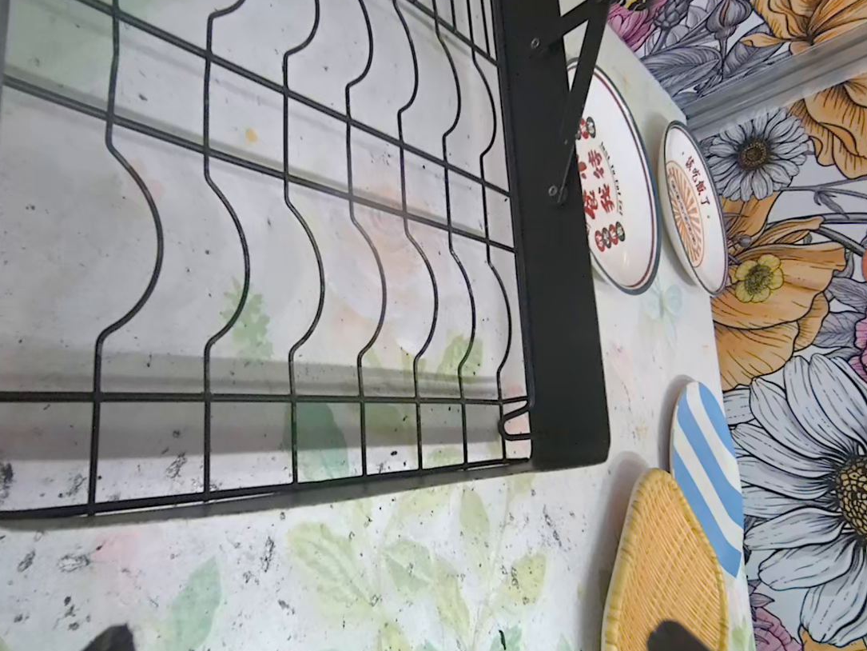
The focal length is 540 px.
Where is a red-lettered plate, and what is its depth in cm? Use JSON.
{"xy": [610, 150], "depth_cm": 52.6}
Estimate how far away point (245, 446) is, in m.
0.222
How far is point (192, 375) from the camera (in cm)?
21.0
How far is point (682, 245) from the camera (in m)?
0.582
